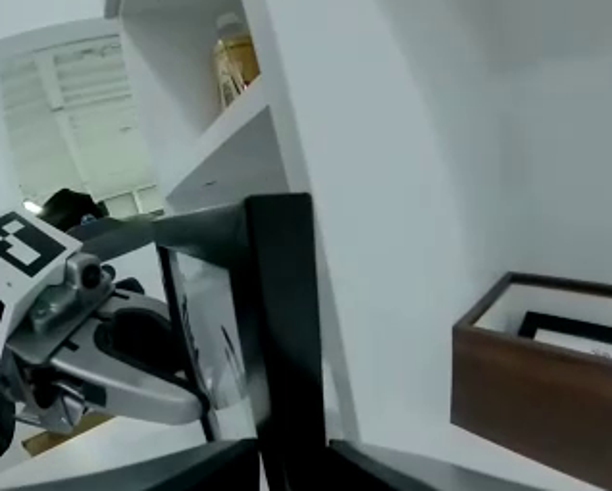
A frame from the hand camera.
Question: Depth to the spot at pixel (x=102, y=62), please. I need it in cm.
Answer: 206.6 centimetres

Question: The spot at pixel (x=99, y=303) — depth? I need it in cm.
Answer: 18.8 centimetres

Question: Please tell me the depth of the spot at pixel (x=47, y=158) as seen from the camera. I need it in cm.
Answer: 252.1 centimetres

Question: Give me the range from the camera to the spot at pixel (x=424, y=266). I need it in cm.
Answer: 16.3 centimetres

Question: From where this photo was taken, how far away is the spot at pixel (x=305, y=106)? I need it in cm.
Answer: 11.4 centimetres

Question: What's the camera depth reading for the spot at pixel (x=347, y=139)? I need it in cm.
Answer: 12.6 centimetres

